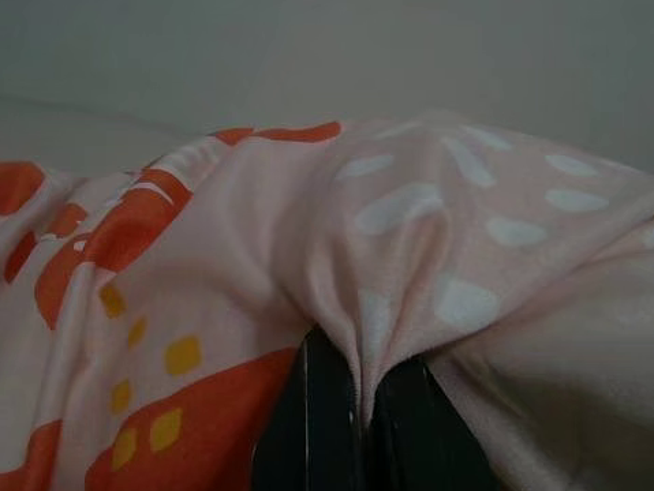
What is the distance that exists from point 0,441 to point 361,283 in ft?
0.284

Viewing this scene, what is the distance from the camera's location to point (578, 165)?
0.440 feet

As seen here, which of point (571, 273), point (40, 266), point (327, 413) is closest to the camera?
point (327, 413)

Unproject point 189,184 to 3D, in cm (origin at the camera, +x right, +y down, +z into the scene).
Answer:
(-4.2, -1.9, 16.7)

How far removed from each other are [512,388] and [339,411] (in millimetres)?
31

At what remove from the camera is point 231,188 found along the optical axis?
0.468ft

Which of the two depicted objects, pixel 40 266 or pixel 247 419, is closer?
pixel 247 419

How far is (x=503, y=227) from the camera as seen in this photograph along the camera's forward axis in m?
0.109

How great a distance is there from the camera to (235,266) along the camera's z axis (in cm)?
12.1

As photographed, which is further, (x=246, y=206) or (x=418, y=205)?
(x=246, y=206)

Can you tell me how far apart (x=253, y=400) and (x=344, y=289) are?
0.090 feet

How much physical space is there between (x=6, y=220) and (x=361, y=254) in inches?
5.73

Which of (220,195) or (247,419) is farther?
(220,195)

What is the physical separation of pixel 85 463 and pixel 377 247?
7.6cm

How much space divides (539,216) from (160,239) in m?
0.089

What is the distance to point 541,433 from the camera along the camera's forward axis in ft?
0.295

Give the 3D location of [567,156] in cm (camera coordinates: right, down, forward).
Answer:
(5.8, -2.2, 13.7)

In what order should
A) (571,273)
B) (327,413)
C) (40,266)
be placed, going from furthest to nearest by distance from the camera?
(40,266), (571,273), (327,413)

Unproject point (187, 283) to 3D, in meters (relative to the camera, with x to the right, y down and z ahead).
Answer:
(-0.032, 0.009, 0.126)

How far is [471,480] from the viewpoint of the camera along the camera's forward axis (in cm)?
7.0

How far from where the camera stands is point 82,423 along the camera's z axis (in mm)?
118

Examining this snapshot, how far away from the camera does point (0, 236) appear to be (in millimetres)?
175

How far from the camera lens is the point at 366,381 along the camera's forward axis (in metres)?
0.083
